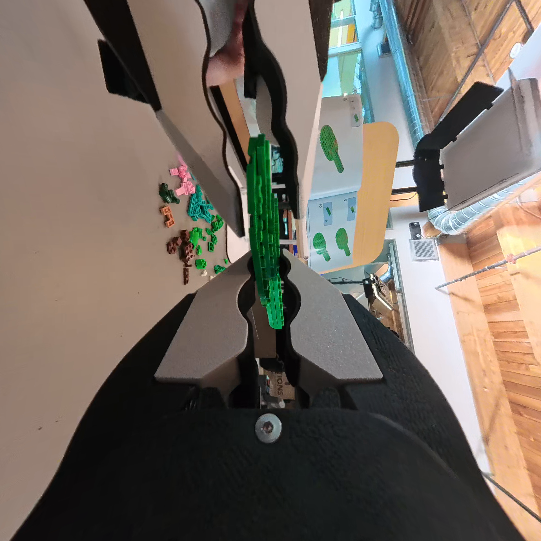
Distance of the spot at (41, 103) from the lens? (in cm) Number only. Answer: 15.3
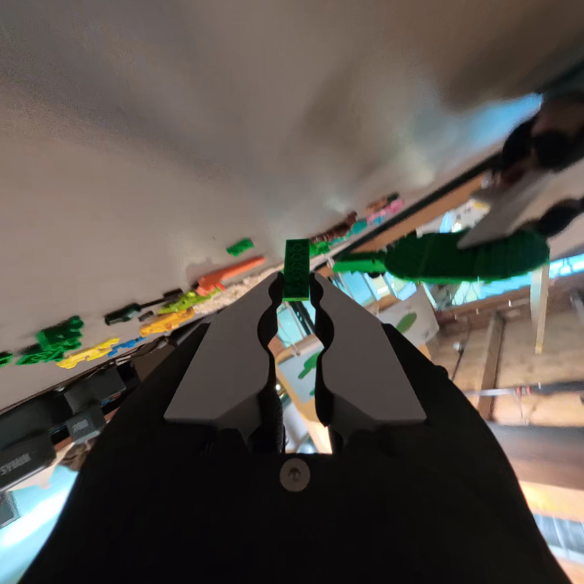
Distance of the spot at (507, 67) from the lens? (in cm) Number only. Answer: 13.1
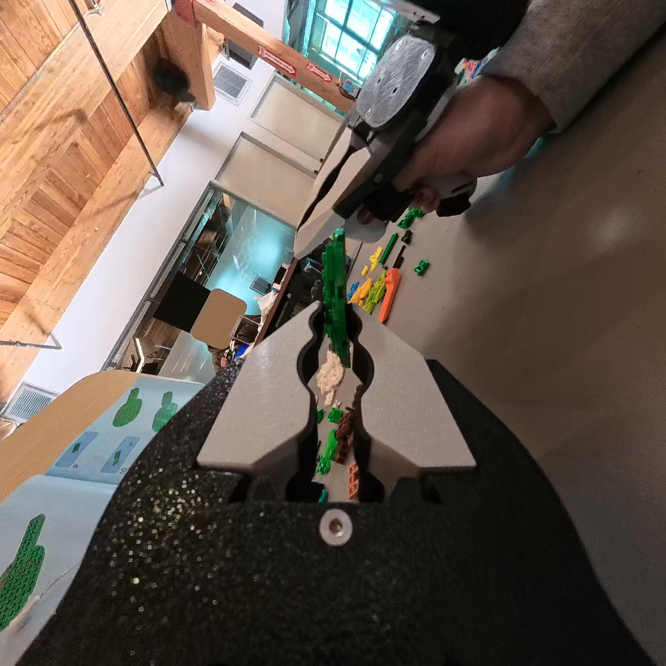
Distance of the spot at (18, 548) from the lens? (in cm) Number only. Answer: 28.9
